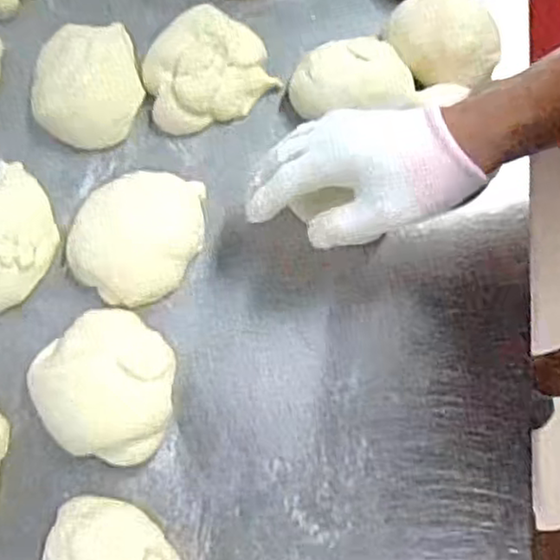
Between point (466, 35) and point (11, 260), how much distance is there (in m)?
0.424

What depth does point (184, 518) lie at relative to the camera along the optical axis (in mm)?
513

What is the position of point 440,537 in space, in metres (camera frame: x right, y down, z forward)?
(0.117, 0.186, 0.513)

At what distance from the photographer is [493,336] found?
54.9cm

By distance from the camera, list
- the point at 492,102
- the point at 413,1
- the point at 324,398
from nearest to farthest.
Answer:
the point at 492,102 → the point at 324,398 → the point at 413,1

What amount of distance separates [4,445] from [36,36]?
1.243ft

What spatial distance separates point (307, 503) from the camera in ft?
1.701

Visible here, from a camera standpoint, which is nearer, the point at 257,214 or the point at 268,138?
the point at 257,214

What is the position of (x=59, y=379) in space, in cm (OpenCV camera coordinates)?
(-15.9, 7.1, 50.1)

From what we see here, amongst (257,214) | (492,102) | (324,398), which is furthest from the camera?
(324,398)

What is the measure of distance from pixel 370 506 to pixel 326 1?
447mm

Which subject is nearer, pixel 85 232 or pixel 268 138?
pixel 85 232

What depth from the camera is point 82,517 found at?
0.491 metres

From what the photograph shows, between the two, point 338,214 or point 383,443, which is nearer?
point 338,214

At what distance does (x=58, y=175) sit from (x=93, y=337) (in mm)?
170

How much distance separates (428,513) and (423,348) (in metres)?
0.121

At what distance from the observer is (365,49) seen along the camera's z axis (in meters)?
0.577

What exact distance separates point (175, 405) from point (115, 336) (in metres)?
0.070

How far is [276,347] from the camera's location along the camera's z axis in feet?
1.794

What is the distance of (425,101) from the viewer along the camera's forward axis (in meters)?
0.573

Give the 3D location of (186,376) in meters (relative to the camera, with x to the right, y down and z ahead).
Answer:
(-0.072, 0.074, 0.539)

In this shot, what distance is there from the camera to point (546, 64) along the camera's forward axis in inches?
16.29

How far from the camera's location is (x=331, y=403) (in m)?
0.534
